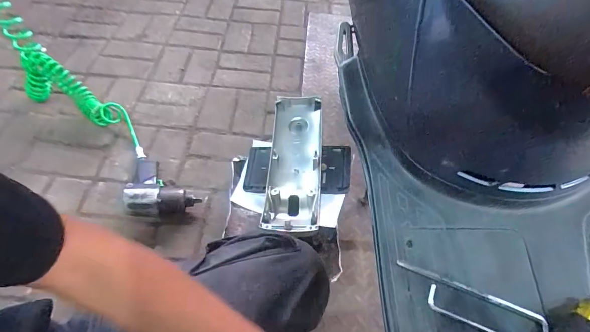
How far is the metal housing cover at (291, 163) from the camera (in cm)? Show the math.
Edge pixels: (304, 96), (288, 231)
Real size ≈ 35.7 cm
Size in pixels = √((304 - 288)² + (231 - 96)²) = 136 px
Focal length ≈ 330 px
Depth = focal length × real size / size in pixels = 330 × 35.7 / 136 = 86.6 cm
